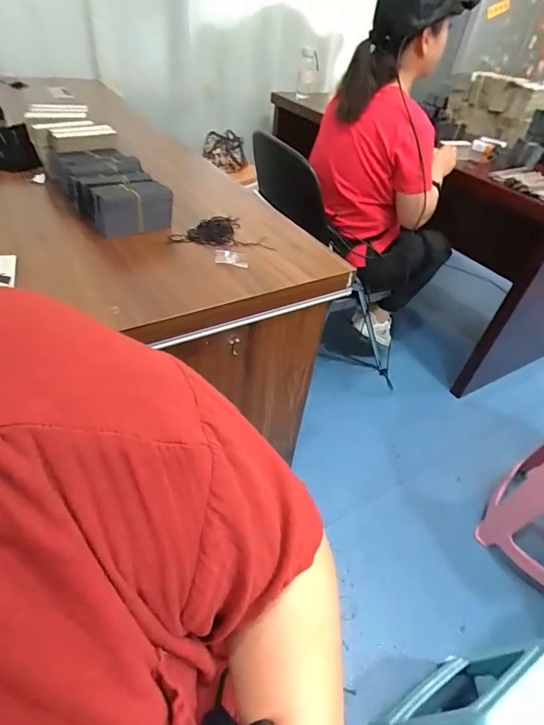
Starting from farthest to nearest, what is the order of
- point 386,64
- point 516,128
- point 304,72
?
point 304,72 > point 516,128 > point 386,64

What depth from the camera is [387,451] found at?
147.1cm

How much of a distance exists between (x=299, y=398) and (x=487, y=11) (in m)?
2.374

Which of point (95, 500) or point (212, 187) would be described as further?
point (212, 187)

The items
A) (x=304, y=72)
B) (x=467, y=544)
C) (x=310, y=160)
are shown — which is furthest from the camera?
(x=304, y=72)

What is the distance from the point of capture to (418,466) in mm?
1455

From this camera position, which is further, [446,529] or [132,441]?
[446,529]

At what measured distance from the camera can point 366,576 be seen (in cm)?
114.7

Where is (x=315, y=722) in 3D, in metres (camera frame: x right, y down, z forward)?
(0.026, 0.218, 0.245)

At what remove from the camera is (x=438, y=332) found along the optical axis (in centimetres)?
194.8

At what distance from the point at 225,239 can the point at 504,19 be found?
232.4 centimetres

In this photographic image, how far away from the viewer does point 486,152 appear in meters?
1.615

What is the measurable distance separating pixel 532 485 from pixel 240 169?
1.959 m

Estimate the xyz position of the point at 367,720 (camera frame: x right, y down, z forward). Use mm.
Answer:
(213, 798, 904)

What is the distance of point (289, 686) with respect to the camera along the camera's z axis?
0.254 m

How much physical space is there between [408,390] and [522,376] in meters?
0.634

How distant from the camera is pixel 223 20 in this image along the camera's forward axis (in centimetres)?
204.3

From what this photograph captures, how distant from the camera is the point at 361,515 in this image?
1.265 meters

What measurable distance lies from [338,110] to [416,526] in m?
1.275

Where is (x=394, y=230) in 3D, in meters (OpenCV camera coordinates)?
(0.374, -0.405, 1.246)

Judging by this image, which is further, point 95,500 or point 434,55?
point 434,55

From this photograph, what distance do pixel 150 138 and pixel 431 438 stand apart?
1.440 m

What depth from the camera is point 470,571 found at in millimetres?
1231
